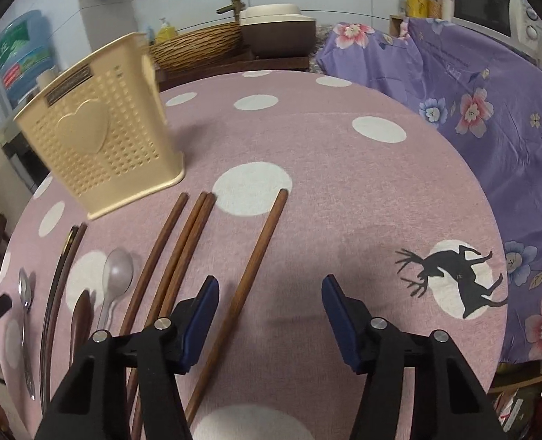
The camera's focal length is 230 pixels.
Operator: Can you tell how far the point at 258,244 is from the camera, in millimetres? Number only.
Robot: 157
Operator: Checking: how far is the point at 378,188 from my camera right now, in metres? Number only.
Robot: 0.182
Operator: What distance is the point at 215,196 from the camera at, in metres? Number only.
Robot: 0.196
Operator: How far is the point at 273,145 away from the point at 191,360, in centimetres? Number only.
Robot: 21.9
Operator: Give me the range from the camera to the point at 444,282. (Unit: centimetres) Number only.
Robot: 12.0
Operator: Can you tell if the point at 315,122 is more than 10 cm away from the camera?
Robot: yep
